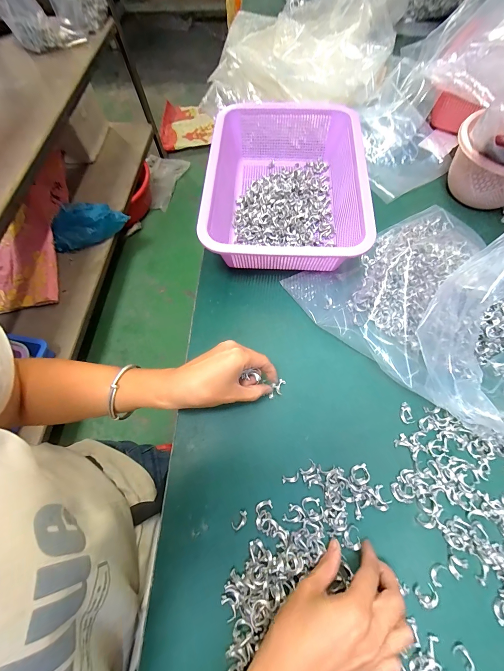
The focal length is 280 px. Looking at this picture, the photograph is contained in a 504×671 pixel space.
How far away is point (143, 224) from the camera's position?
138.3 centimetres

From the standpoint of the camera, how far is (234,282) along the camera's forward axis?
0.416m

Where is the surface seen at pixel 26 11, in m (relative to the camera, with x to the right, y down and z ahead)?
(-0.692, -0.994, 0.872)

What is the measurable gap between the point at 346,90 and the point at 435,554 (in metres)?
0.714

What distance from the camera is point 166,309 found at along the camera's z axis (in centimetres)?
127.3

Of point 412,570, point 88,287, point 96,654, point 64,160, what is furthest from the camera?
point 64,160

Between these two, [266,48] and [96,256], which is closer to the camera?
[266,48]

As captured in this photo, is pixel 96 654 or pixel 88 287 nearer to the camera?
pixel 96 654

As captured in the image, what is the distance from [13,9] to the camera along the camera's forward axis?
88.6cm

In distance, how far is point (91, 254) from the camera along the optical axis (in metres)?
1.092

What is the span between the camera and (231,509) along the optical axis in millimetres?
304

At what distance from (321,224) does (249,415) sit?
311 millimetres

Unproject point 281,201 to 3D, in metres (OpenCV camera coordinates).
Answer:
(0.046, -0.206, 0.437)

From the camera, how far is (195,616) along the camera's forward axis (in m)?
0.269

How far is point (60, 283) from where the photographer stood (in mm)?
1014

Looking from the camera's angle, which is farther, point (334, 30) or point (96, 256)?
point (96, 256)

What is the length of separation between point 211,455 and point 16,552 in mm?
189

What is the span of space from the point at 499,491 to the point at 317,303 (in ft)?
0.943

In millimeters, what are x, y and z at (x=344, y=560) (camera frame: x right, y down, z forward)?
(93, 224, 283)

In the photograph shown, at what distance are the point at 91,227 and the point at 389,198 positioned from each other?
1010 mm

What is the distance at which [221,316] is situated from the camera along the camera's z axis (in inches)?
15.59

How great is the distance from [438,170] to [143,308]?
1.122 m

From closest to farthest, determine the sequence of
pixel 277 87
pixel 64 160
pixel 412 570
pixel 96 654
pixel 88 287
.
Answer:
pixel 96 654 < pixel 412 570 < pixel 277 87 < pixel 88 287 < pixel 64 160
